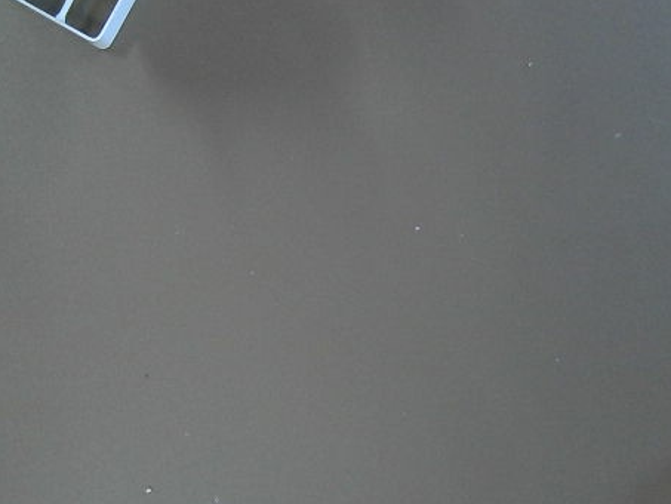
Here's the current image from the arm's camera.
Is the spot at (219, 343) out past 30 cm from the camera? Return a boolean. True
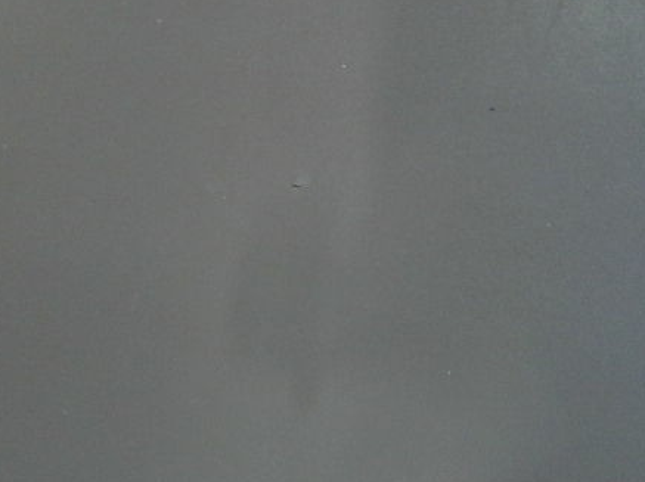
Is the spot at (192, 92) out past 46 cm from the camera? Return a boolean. False
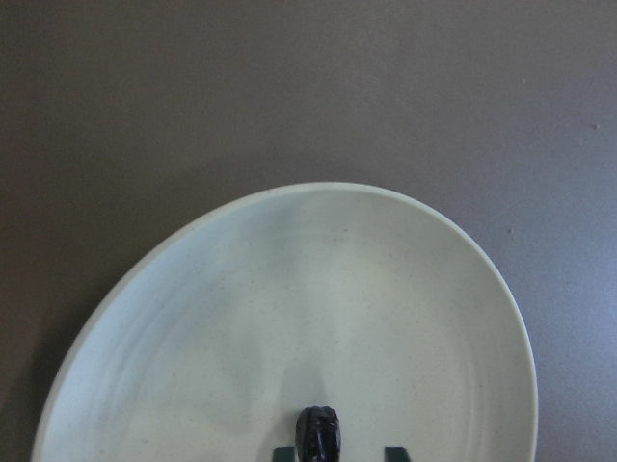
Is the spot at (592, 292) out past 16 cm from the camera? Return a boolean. True
